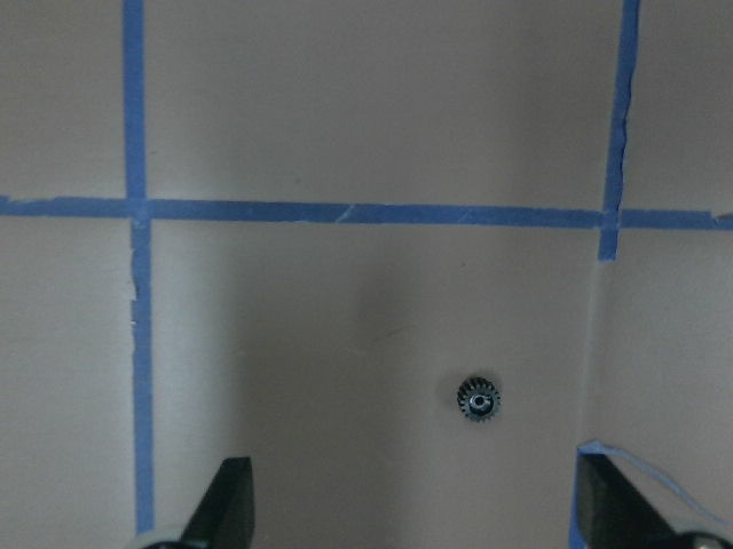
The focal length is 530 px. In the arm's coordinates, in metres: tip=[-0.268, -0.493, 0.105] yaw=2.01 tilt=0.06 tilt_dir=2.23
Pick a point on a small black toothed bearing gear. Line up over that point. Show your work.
Small black toothed bearing gear: pixel (479, 399)
Where the gripper would land: (380, 361)
Gap right in the picture ≈ 0.052 m
Gap up in the picture ≈ -0.022 m
Picture right, in the arm's axes = (cos(yaw), sin(yaw)) = (cos(2.01), sin(2.01)) = (-0.425, 0.905)
Picture up, in the arm's axes = (-sin(yaw), cos(yaw)) = (-0.905, -0.425)
Move = gap right × picture right + gap up × picture up = 0.052 × (-0.425, 0.905) + (-0.022) × (-0.905, -0.425) = (-0.002, 0.056) m
Goal = tip + move = (-0.268, -0.493) + (-0.002, 0.056) = (-0.270, -0.437) m
Distance to move = √((-0.002)² + 0.056²) = 0.056 m
Lined up to begin with (within 0.02 m)? 0.056 ≥ 0.02, so no
